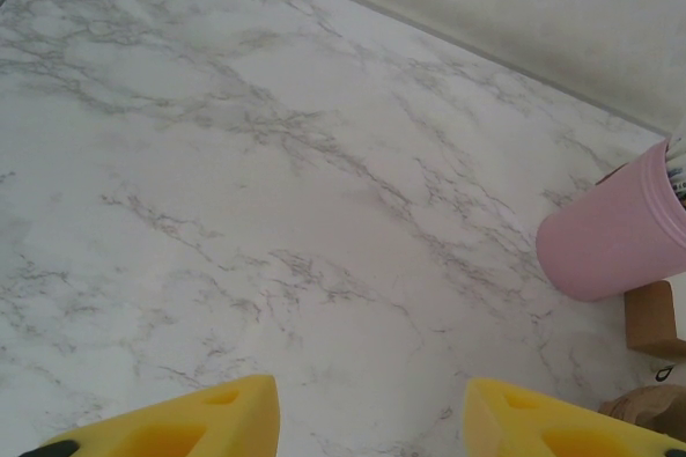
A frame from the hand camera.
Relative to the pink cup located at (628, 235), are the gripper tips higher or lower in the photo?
lower
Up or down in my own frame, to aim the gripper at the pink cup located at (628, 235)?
down
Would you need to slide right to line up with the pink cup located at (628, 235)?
yes
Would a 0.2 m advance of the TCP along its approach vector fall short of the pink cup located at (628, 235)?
yes
